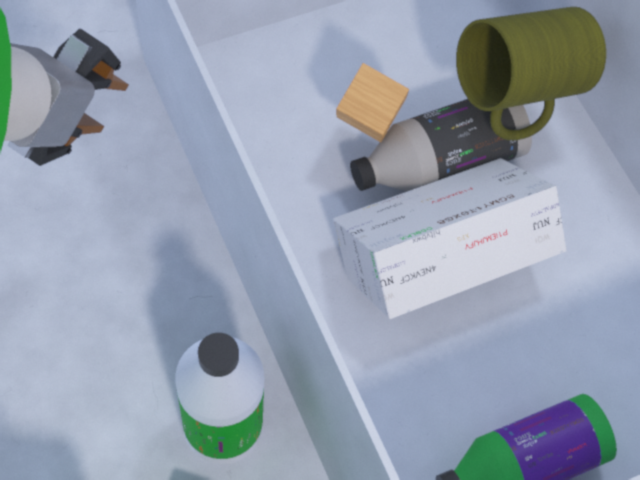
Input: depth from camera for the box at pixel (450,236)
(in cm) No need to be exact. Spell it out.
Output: Ninety-four centimetres
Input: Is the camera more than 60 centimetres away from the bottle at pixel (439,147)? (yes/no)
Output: Yes
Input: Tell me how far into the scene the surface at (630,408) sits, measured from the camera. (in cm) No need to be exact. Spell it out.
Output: Ninety-nine centimetres
